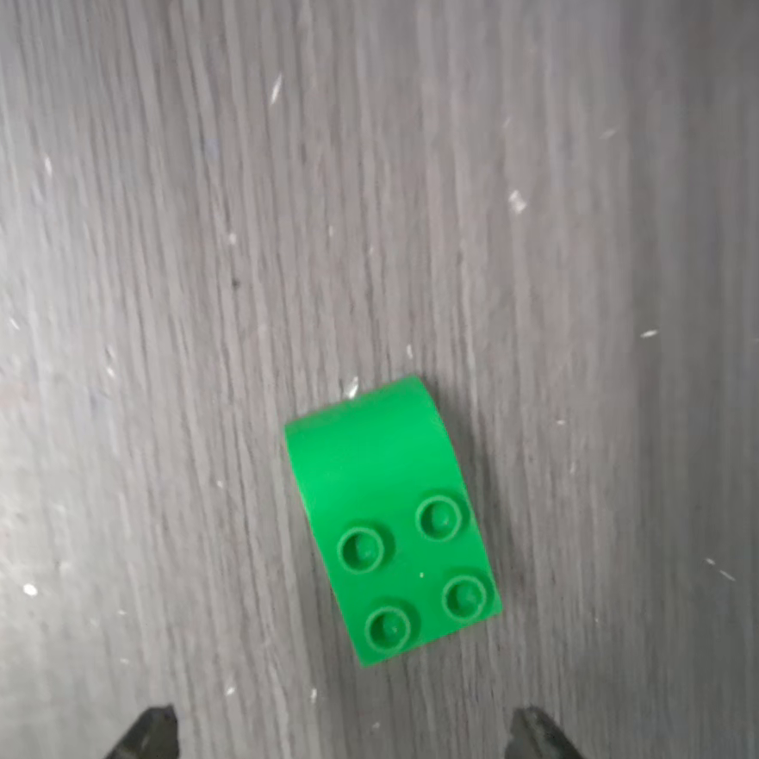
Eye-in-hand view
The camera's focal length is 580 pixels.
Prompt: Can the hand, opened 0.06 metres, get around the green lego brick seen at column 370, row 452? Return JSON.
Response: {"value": true}

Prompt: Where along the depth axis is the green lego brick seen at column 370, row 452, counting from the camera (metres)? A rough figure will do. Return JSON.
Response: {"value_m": 0.11}

